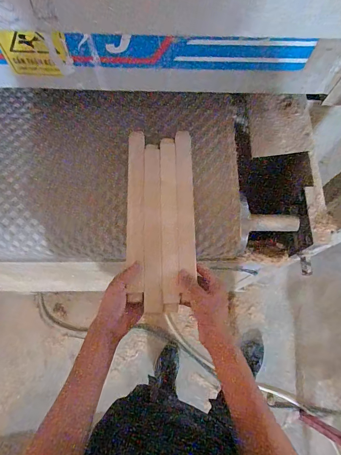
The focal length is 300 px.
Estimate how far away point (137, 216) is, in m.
0.54
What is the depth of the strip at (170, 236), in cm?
54.4
